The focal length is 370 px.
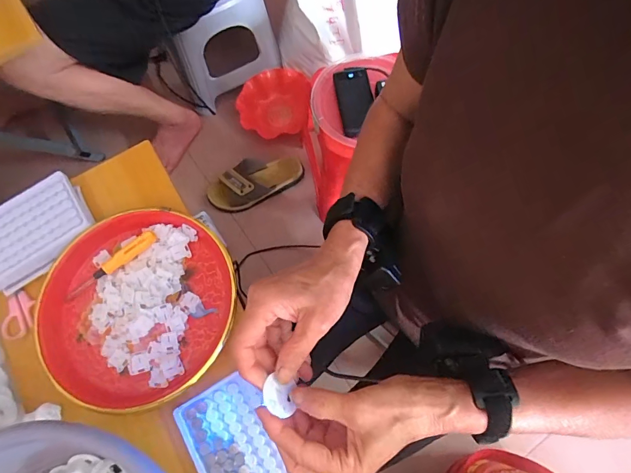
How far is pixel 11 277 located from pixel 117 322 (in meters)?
0.139

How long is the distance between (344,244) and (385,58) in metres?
0.674

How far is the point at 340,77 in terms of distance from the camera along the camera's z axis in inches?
31.85

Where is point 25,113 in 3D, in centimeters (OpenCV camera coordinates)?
(-83.0, -35.3, 107.0)

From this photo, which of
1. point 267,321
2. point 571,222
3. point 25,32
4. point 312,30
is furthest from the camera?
point 312,30

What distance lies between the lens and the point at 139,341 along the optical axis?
424mm

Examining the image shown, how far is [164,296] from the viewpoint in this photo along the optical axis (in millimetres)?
434

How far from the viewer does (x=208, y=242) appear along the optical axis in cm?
46.5

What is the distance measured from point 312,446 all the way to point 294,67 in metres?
1.075

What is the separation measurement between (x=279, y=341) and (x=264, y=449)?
14.6 centimetres

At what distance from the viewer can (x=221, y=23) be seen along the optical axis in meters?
0.928

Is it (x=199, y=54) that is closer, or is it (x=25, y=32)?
(x=25, y=32)

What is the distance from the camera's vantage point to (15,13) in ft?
2.124

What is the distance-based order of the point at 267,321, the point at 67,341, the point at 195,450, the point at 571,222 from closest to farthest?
the point at 571,222
the point at 267,321
the point at 195,450
the point at 67,341

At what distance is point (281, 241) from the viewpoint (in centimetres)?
100.0

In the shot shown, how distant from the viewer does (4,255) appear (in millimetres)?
446

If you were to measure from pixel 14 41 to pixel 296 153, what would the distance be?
2.086 feet

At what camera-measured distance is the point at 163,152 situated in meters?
1.054

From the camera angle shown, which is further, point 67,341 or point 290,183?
point 290,183

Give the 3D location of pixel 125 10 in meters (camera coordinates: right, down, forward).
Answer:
(-0.377, -0.448, 0.741)

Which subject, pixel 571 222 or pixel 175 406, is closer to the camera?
pixel 571 222

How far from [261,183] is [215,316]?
2.150 ft

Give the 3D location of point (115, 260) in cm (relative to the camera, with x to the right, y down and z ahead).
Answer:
(-23.8, 2.8, 44.6)
